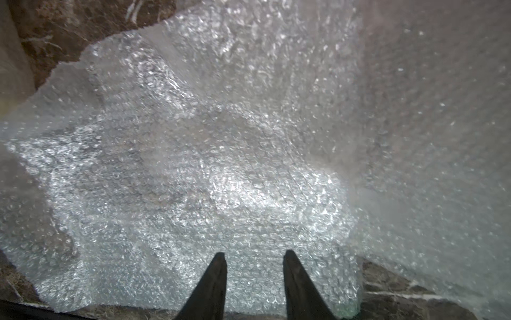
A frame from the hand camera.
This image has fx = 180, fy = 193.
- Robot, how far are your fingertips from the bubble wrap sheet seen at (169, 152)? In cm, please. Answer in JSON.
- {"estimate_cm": 15.2}
